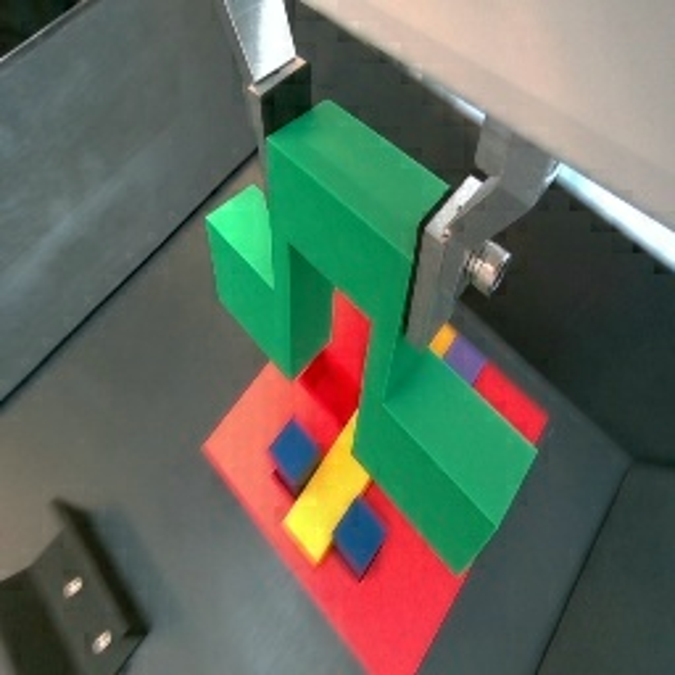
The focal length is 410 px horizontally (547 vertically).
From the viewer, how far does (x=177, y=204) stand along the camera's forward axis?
21.01 inches

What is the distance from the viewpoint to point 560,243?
371 mm

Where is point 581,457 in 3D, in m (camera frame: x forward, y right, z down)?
(0.420, 0.259, 0.093)

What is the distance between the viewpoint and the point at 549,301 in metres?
0.404

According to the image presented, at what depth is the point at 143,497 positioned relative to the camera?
16.65 inches

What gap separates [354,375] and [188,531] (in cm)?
20.3

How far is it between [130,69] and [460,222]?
53.0 cm

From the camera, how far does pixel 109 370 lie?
474 millimetres

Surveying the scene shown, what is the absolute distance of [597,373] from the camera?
40.0 centimetres

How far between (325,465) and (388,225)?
24.7 centimetres

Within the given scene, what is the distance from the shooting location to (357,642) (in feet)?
1.063

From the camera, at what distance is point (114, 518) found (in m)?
0.417

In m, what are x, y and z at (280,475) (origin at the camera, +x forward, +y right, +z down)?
(0.352, -0.042, 0.089)

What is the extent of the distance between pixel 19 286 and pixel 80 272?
6.1cm

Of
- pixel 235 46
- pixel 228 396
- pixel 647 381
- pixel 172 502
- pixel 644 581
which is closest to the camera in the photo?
pixel 235 46

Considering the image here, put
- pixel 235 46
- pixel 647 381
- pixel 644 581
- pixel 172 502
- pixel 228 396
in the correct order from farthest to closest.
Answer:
1. pixel 228 396
2. pixel 172 502
3. pixel 647 381
4. pixel 644 581
5. pixel 235 46

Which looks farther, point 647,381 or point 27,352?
point 27,352

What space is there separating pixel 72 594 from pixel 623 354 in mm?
539

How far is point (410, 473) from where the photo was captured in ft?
0.559

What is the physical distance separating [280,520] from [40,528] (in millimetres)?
260

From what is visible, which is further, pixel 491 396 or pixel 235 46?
pixel 491 396

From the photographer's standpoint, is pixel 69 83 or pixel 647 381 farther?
pixel 69 83

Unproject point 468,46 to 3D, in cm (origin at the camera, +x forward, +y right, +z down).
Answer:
(6.8, 2.3, -3.6)
